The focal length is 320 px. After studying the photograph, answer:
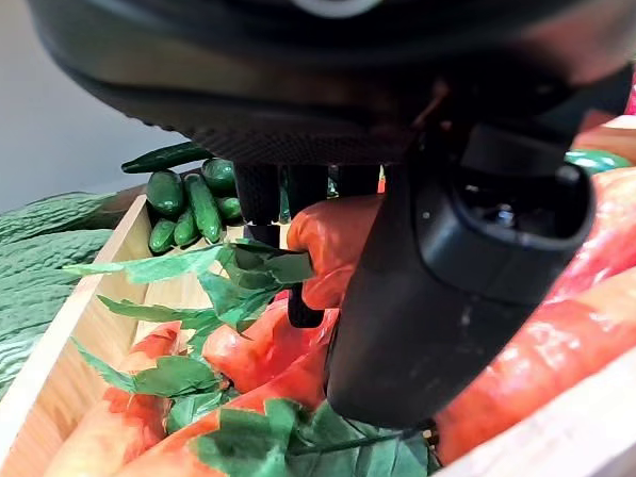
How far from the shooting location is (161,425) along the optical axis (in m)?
0.13

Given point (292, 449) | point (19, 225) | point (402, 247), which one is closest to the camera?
point (402, 247)

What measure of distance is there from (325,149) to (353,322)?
0.04 metres

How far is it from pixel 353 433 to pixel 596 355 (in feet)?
0.25

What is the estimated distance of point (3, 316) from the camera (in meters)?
0.25

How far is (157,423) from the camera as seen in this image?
127mm

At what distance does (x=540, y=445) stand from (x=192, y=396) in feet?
0.42

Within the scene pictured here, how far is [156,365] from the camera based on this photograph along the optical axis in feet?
0.49

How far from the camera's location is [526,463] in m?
0.06

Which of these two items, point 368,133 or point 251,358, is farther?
point 251,358

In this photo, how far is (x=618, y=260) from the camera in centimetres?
12.4

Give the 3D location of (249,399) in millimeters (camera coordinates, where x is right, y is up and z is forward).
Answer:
(-24, -57, 114)

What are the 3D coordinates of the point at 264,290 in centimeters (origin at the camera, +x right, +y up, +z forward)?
(-2.2, -2.2, 13.4)

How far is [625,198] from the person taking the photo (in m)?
0.14

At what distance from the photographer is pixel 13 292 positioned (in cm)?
28.4

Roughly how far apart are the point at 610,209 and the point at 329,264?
4.96 inches

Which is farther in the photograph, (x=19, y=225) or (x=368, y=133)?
(x=19, y=225)

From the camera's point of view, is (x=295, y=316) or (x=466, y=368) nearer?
(x=466, y=368)

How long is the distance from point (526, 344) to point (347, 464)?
6.3cm

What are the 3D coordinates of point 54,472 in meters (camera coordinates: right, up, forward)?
(-0.080, -0.071, 0.099)

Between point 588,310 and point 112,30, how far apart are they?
5.53 inches

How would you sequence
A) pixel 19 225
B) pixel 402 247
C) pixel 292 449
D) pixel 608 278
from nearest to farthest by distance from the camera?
pixel 402 247
pixel 292 449
pixel 608 278
pixel 19 225

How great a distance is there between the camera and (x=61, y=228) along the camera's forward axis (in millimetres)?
429
